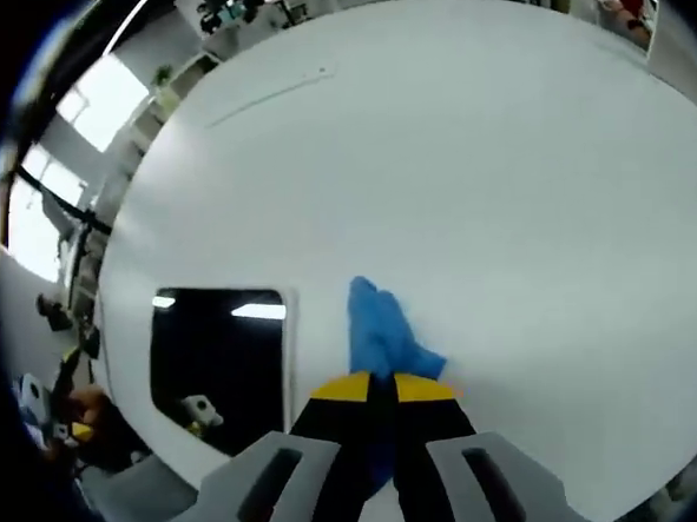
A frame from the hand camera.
camera range to pixel [418, 169] (cm): 19.2
deeper object, the cleaning cloth at [381, 326] vs the white desk at [511, 185]: white desk
range to pixel [441, 295] (cm): 15.3
